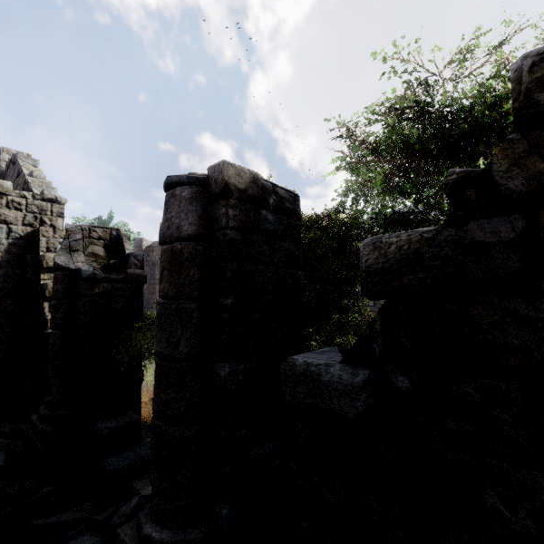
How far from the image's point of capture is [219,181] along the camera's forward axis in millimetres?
3030

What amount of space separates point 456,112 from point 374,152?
5.52 ft

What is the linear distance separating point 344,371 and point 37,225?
11.9m

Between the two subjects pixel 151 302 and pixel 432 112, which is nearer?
pixel 432 112

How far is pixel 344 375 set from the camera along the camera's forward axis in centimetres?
219

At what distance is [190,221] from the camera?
3109 millimetres

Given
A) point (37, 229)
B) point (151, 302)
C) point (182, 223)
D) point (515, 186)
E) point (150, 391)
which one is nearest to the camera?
point (515, 186)

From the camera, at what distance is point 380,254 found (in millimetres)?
2112

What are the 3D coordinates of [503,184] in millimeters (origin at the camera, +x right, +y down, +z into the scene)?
(1361, -511, 1679)

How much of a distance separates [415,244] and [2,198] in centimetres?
1240

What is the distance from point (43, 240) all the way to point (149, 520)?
32.5ft

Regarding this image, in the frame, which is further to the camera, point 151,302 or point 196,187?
point 151,302

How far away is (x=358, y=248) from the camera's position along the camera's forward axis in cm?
640

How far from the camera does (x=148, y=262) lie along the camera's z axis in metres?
29.8

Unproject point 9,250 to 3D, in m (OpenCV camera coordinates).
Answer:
(-8.43, -0.67, 9.56)

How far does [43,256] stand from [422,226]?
35.1ft

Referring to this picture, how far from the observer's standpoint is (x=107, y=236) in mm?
7429

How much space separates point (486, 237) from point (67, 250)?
25.1ft

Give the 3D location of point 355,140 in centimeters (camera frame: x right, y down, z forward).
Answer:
(131, -204, 451)

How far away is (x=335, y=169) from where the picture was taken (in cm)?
306

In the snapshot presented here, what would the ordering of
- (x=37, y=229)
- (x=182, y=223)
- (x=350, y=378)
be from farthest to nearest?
(x=37, y=229) > (x=182, y=223) > (x=350, y=378)

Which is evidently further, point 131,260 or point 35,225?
point 35,225

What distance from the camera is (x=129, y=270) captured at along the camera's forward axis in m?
6.72
